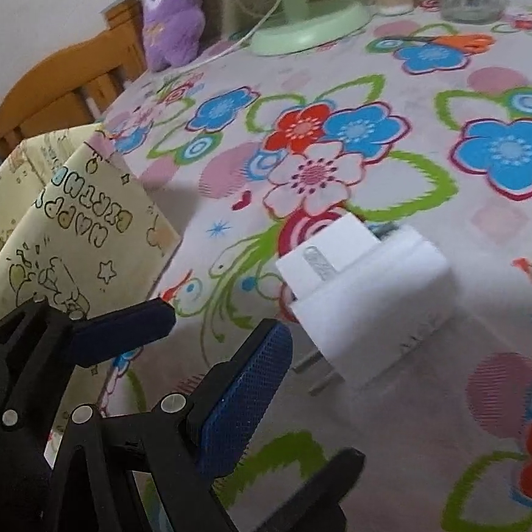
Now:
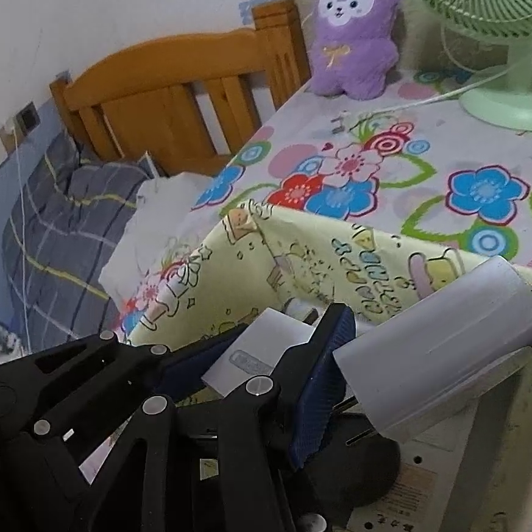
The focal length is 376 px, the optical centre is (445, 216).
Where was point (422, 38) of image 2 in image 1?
[233, 1]
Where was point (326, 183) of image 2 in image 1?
[123, 135]
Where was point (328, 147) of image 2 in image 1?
[137, 109]
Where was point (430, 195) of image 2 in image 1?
[179, 123]
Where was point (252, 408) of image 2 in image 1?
on the gripper
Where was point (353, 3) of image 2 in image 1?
out of view
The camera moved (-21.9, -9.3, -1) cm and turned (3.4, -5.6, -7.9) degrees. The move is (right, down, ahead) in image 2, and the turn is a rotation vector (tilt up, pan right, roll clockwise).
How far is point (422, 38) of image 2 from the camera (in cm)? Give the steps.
Match in image 1: (233, 1)
Lens distortion: too large to triangulate
Estimated depth ≈ 54.7 cm
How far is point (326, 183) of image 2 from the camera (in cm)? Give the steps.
Match in image 1: (123, 135)
Lens distortion: too large to triangulate
Estimated depth ≈ 37.4 cm
